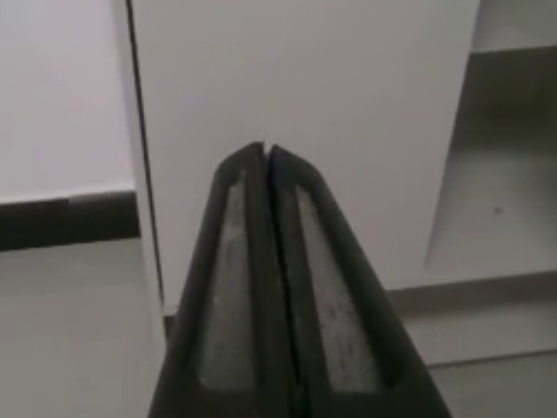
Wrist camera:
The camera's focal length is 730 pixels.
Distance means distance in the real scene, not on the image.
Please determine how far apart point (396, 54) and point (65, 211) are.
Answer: About 410 mm.
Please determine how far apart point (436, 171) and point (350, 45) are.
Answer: About 128 mm.
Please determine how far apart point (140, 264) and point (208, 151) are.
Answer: About 307 mm.
